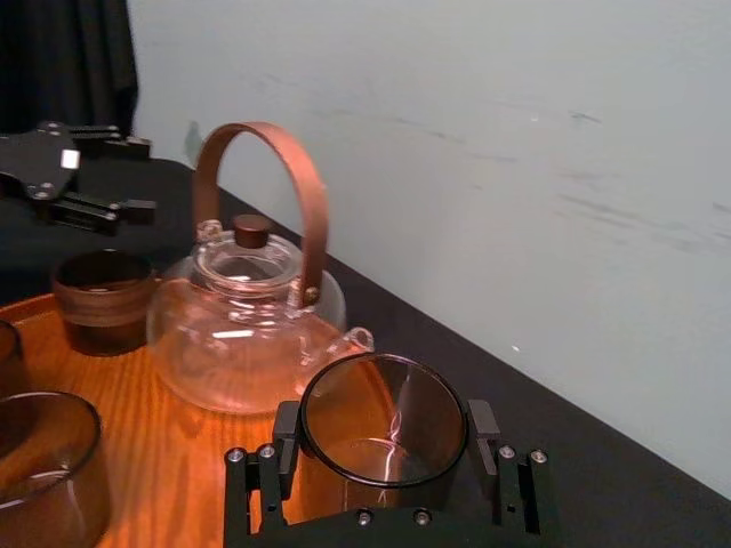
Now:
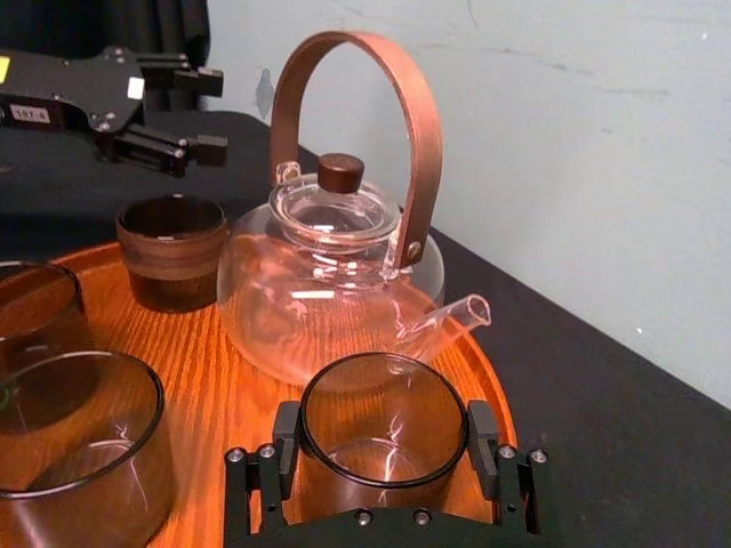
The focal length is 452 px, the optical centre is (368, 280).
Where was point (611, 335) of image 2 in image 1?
[496, 353]
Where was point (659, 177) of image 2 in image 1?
[517, 224]
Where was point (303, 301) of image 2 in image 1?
[223, 340]
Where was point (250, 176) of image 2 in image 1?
[180, 224]
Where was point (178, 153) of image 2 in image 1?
[111, 216]
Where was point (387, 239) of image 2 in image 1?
[290, 285]
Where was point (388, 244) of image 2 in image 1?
[291, 290]
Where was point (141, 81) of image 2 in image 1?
[74, 153]
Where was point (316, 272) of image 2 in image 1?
[234, 315]
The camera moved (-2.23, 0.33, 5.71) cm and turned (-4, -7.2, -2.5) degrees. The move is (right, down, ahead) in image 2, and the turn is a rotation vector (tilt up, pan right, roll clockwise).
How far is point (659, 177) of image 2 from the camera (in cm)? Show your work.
In image 1: (517, 224)
Lens distortion: small
Corrected for the turn = (517, 224) rotated by (4, 7.2, 2.5) degrees = (588, 196)
Shift in x = 588 - 659 = -71 px
Pixels from centre = 588 - 368 = 220 px
Depth = (focal length * move right - pixels from centre * move ahead) / shift = (452 * (-2.23) - 220 * 5.71) / (-71) = (-1007.96 - 1256.2) / (-71) = -2264.16 / (-71) = 31.9 cm
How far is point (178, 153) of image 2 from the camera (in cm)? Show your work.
In image 1: (111, 216)
Lens distortion: small
Corrected for the turn = (111, 216) rotated by (4, 7.2, 2.5) degrees = (182, 179)
Shift in y = 179 - 153 = 26 px
Pixels from centre = 179 - 280 = -101 px
Depth = (focal length * move down - pixels from centre * move ahead) / shift = (452 * 0.33 - (-101) * 5.71) / 26 = (149.16 - (-576.71)) / 26 = 725.87 / 26 = 27.9 cm
